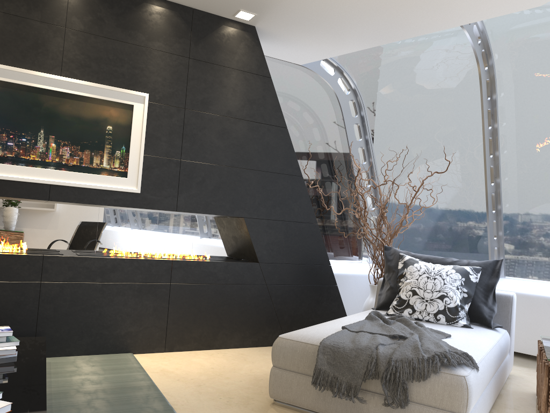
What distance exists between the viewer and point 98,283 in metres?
3.67

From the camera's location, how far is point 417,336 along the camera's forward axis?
273 cm

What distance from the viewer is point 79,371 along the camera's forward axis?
3.25 meters

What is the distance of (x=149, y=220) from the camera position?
4233 mm

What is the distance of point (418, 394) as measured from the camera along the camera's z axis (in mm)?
2455

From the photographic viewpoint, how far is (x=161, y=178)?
3.91m

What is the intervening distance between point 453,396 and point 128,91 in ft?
10.2

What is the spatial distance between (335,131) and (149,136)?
2696 millimetres

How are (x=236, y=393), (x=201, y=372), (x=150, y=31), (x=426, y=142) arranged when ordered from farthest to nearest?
1. (x=426, y=142)
2. (x=150, y=31)
3. (x=201, y=372)
4. (x=236, y=393)

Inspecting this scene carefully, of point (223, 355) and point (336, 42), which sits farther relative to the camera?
point (336, 42)

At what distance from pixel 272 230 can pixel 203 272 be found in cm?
75

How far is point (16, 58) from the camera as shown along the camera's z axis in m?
3.43

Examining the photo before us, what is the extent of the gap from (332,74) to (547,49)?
232 cm

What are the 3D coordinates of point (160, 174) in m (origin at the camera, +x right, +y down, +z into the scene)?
(-0.94, -0.26, 3.91)

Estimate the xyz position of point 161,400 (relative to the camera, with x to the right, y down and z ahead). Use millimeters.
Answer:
(-671, 1147, 2815)

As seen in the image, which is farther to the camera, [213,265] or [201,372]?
[213,265]

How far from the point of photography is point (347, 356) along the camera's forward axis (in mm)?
2613

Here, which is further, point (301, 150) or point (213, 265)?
point (301, 150)

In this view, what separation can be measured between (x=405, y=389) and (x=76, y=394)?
6.18ft

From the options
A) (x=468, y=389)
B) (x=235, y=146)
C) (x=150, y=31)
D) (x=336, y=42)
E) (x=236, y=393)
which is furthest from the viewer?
(x=336, y=42)

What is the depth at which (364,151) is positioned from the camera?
239 inches

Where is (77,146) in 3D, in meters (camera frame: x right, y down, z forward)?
(-1.50, -0.46, 3.60)

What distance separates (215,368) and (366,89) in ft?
12.7
